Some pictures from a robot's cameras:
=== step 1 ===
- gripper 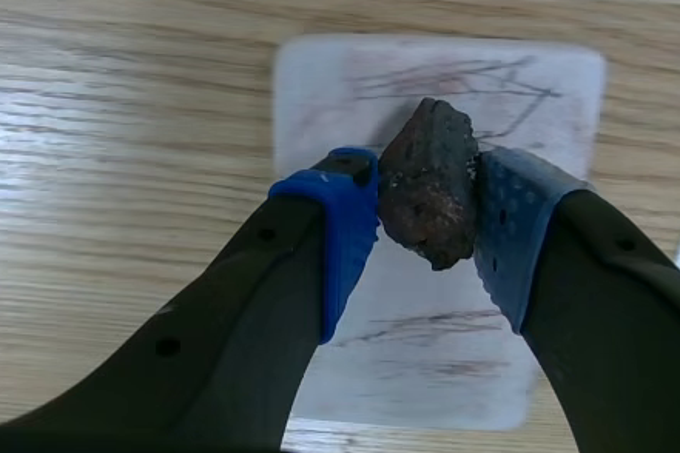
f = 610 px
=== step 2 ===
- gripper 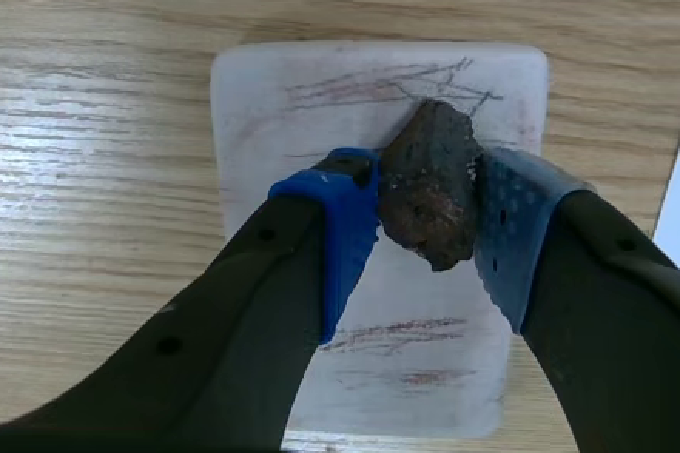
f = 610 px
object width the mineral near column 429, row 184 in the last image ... 20 mm
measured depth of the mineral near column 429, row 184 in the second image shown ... 124 mm
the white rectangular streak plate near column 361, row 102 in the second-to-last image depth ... 116 mm
